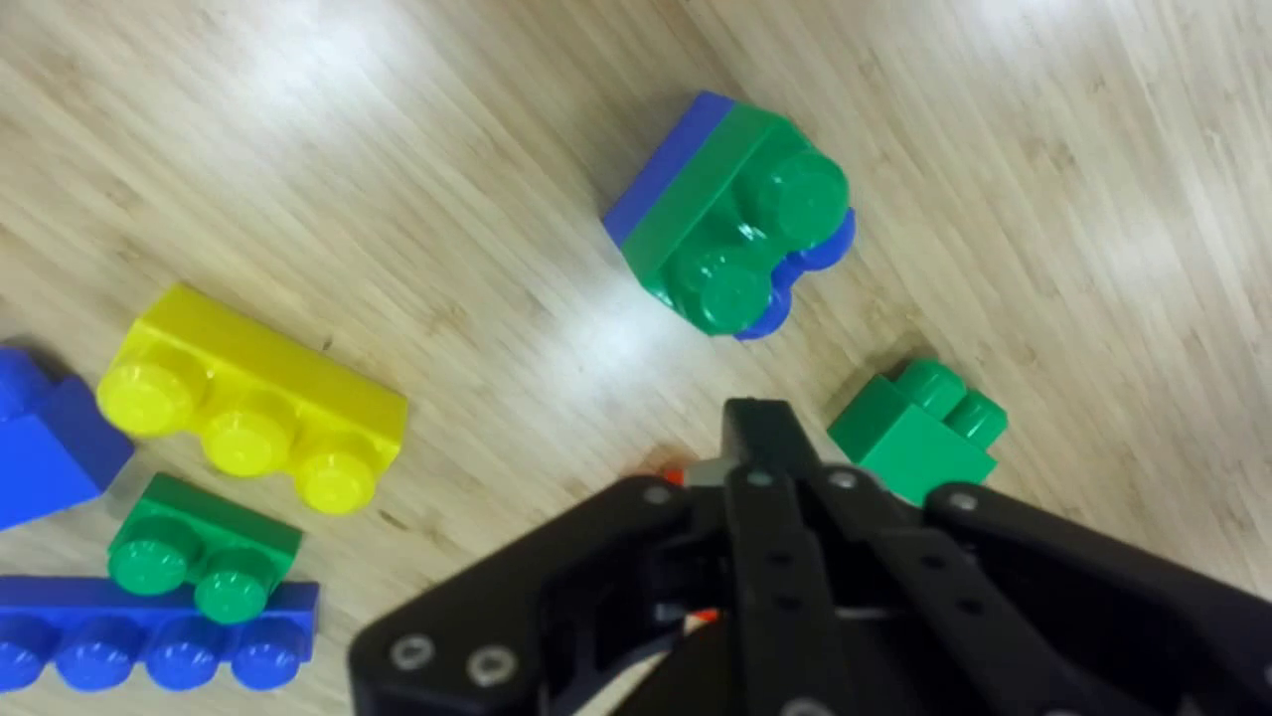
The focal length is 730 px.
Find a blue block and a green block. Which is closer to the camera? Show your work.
Blue block: pixel (700, 120), depth: about 25.7 cm
Green block: pixel (196, 540), depth: about 29.7 cm
Compare the depths: 25.7 < 29.7
Closer to the camera: blue block
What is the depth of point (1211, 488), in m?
0.43
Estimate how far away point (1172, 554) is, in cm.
44.9
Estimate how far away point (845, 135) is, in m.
0.29
